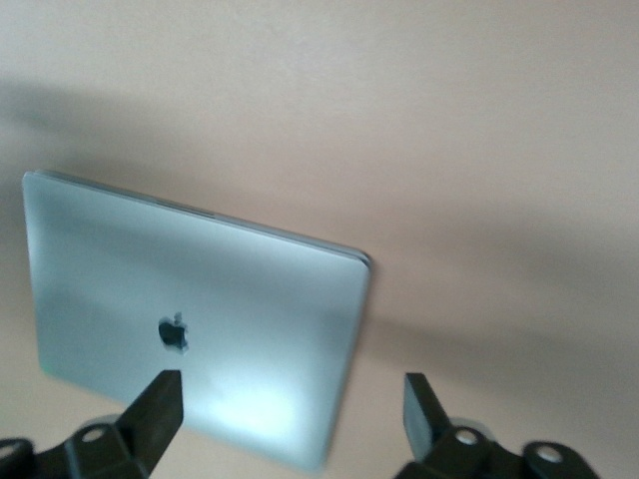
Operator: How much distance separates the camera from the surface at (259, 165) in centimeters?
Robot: The camera depth at the surface at (259, 165) is 28.6 centimeters.
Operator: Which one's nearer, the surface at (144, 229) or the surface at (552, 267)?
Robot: Between the surface at (144, 229) and the surface at (552, 267), the one more in the foreground is the surface at (552, 267).
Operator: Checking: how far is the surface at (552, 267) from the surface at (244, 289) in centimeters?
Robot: The Euclidean distance from the surface at (552, 267) to the surface at (244, 289) measures 22.2 centimeters.
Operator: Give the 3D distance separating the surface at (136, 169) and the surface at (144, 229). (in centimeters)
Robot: The straight-line distance between the surface at (136, 169) and the surface at (144, 229) is 4.9 centimeters.
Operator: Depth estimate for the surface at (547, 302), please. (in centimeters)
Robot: Judging by eye, the surface at (547, 302) is 26.2 centimeters from the camera.
